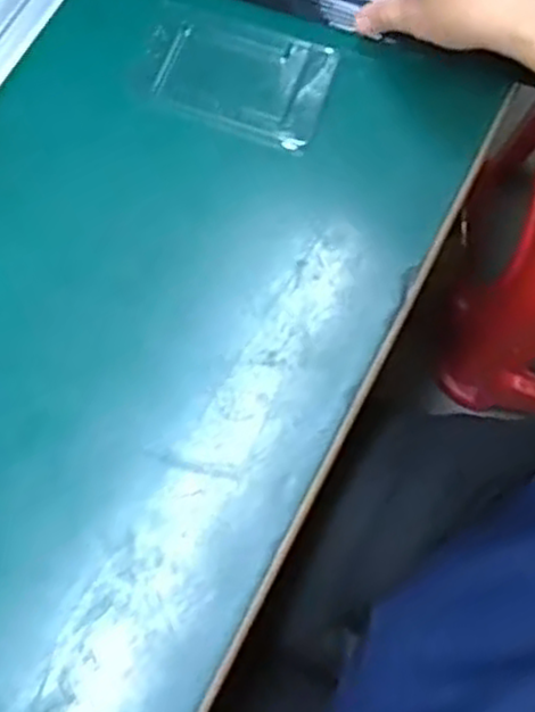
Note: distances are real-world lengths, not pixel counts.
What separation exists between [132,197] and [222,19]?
0.137 meters

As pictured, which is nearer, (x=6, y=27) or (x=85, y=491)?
(x=85, y=491)

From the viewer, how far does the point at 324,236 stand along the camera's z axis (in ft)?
1.629

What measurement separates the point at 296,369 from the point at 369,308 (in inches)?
2.16

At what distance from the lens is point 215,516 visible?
1.529 feet

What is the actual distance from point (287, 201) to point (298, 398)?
120 millimetres

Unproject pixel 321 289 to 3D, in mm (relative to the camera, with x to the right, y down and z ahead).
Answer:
(31, -40, 488)

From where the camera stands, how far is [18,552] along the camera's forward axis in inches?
18.64

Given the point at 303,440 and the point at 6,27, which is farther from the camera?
the point at 6,27

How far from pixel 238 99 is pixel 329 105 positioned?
0.193ft

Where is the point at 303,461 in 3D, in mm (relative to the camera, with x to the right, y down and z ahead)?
(19, 55, 470)

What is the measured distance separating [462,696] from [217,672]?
19.9 centimetres

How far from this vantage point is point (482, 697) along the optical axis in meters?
0.275

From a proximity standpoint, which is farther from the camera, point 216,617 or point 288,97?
point 288,97

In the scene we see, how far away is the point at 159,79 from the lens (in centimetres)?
51.3

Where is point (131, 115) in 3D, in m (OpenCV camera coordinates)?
(-0.087, -0.153, 0.509)

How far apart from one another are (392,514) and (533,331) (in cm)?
45.8

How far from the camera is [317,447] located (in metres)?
0.472

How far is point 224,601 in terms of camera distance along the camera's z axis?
1.506ft

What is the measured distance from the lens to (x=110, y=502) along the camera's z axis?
0.475m

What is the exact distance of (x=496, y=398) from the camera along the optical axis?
1141 millimetres
